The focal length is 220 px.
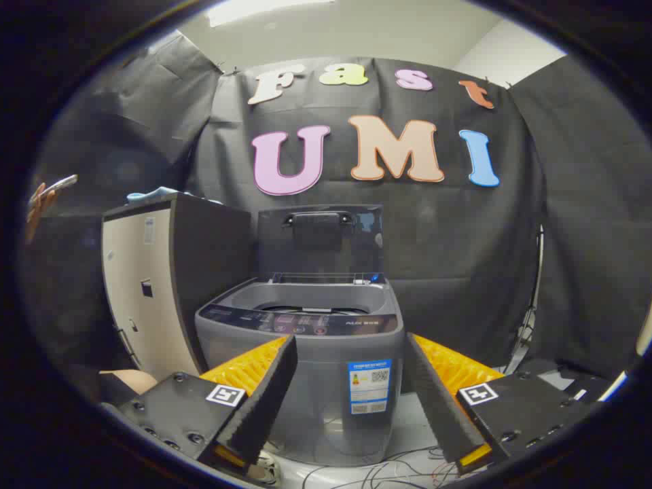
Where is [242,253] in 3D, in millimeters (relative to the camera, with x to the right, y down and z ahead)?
(-240, 27, 603)

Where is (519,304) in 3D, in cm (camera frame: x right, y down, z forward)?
(86.3, 30.9, 68.8)

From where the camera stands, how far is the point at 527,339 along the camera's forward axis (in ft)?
2.447

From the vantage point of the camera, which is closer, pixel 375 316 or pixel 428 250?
pixel 375 316

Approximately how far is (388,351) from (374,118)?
0.825 meters

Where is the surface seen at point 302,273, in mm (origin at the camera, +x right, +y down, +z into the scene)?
(-69, 95, 636)

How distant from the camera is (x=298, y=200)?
2.473ft

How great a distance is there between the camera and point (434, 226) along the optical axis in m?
0.702

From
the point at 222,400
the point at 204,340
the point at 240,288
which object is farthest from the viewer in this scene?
the point at 240,288

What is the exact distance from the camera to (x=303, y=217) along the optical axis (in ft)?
1.931

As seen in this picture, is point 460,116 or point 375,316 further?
point 460,116

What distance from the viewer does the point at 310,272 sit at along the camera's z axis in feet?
2.075

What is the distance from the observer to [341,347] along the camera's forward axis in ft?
0.918

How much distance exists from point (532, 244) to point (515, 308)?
0.342 m

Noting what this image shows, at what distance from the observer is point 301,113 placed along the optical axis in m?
0.736

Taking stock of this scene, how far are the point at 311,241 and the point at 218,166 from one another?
0.562 meters

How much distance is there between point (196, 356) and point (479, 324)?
38.70 inches

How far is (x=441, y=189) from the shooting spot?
69.3 centimetres

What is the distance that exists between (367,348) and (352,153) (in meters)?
0.678

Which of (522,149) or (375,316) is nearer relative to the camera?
(375,316)

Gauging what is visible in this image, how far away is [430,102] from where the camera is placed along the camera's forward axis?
0.672m

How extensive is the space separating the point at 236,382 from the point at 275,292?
44.6 centimetres

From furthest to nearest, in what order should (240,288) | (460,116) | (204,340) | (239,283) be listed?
(460,116)
(239,283)
(240,288)
(204,340)
